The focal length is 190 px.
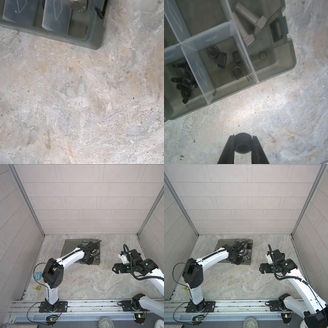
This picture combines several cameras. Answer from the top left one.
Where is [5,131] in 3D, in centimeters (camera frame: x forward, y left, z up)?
(37.0, 13.8, -8.7)

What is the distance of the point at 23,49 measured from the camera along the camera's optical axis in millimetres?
370

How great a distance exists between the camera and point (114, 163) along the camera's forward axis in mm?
263

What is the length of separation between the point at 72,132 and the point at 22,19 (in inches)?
7.09

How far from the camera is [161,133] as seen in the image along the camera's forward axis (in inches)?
9.38

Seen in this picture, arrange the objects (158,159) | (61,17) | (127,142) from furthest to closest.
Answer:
(61,17)
(127,142)
(158,159)

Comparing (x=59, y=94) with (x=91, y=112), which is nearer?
(x=91, y=112)

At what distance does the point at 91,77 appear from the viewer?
0.301 m

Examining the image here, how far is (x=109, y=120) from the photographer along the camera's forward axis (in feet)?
0.911

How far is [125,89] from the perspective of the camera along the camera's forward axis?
10.73 inches

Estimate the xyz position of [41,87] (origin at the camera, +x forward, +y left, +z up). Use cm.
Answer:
(34.3, 6.6, -1.3)

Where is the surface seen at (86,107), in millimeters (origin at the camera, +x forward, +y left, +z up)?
(299, -7, -38)

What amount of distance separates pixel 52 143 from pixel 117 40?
7.21 inches

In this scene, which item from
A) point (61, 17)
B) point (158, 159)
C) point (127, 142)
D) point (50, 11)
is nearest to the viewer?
point (158, 159)

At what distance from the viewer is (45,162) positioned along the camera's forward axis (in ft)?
1.052

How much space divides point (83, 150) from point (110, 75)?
0.115 m

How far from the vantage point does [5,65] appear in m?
0.386

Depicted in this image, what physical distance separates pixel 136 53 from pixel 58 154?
0.629ft

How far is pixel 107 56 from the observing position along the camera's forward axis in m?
0.293

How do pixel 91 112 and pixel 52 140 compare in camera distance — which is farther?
pixel 52 140

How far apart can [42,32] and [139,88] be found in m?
0.150

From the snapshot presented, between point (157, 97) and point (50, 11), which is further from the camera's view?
point (50, 11)

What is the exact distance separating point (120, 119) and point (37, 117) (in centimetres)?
14.8
